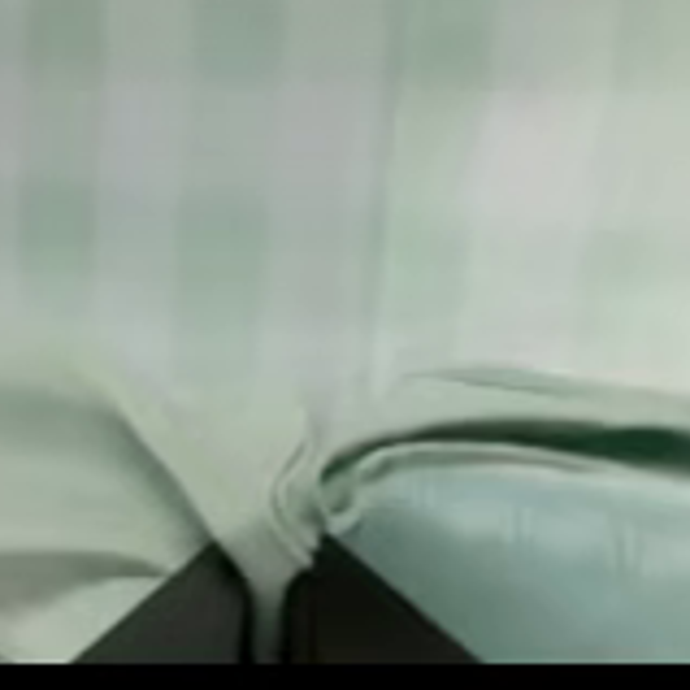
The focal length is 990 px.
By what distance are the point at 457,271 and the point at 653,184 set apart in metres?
0.070

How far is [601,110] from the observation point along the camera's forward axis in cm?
34.0

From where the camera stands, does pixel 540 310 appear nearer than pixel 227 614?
No

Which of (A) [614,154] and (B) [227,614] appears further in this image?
(A) [614,154]

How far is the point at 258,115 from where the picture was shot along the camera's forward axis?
38.0 cm

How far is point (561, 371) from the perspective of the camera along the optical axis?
350mm

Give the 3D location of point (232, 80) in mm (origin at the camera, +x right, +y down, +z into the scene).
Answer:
(-44, -102, 382)

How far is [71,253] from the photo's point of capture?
41.0 centimetres

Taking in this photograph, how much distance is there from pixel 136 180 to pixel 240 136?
0.049 meters

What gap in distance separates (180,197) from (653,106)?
17.7cm

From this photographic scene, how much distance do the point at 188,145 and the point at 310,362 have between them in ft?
0.326

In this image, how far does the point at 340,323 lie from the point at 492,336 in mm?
57

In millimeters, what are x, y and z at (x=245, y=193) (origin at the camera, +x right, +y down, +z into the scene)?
(-39, -59, 385)

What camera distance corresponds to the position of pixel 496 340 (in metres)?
0.358

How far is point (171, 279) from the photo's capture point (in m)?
0.398

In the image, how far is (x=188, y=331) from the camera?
0.393 m

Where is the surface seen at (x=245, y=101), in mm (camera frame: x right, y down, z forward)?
(-38, -94, 381)

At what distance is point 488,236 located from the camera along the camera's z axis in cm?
35.6

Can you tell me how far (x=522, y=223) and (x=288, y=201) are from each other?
0.089 m

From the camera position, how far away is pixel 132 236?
1.319ft

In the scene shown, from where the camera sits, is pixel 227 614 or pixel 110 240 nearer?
pixel 227 614
